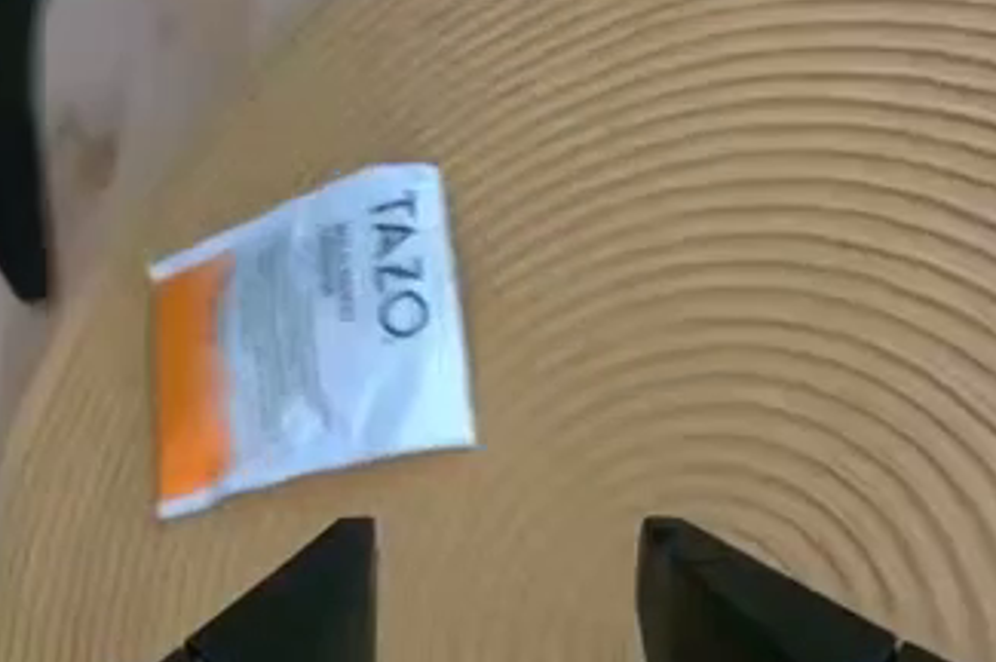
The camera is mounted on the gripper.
how far left-right is the white-and-orange Tazo tea sachet relative to the hand
In centimetres, please.
left by 3.8 centimetres

Moving forward 5 centimetres along where it's aimed, does the hand stay short of the white-and-orange Tazo tea sachet?
yes

